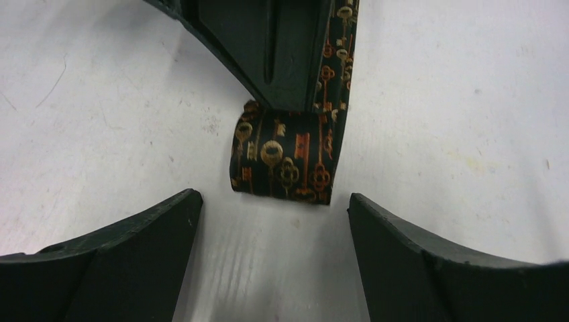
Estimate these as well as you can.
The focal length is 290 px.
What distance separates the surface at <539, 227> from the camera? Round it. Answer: Looks like 15 cm.
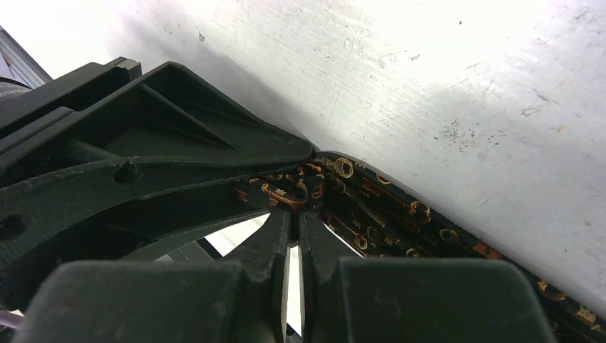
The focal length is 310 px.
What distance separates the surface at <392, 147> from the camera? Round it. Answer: Looks like 12 cm.
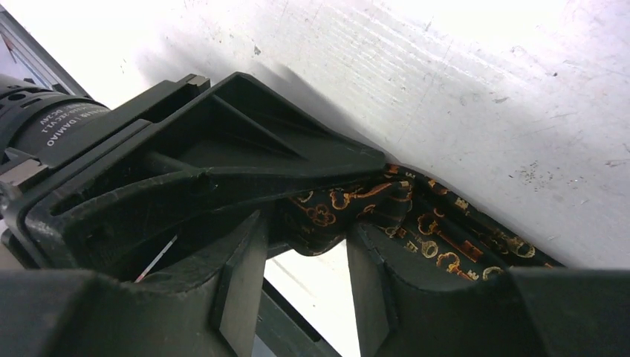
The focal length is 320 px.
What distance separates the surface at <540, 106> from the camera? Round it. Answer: Looks like 10 cm.
